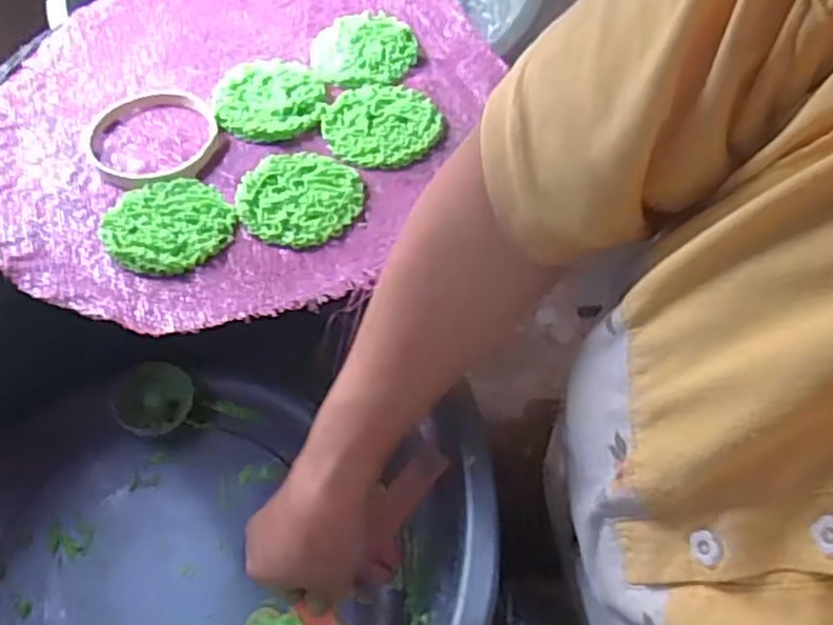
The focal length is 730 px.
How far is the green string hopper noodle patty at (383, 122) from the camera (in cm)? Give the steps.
Endpoints: (320, 127), (446, 127)
Physical size ≈ 8.5 cm
Apparent size = 446 − 320 = 126 px
Distance from the camera = focal length × physical size / apparent size = 730 × 8.5 / 126 = 49.2 cm
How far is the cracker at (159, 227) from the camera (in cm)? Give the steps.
Endpoints: (99, 227), (238, 227)
Physical size ≈ 8.5 cm
Apparent size = 238 − 99 = 139 px
Distance from the camera = focal length × physical size / apparent size = 730 × 8.5 / 139 = 44.6 cm
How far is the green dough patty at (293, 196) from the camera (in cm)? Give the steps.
Endpoints: (234, 199), (367, 199)
Physical size ≈ 8.3 cm
Apparent size = 367 − 234 = 133 px
Distance from the camera = focal length × physical size / apparent size = 730 × 8.3 / 133 = 45.6 cm
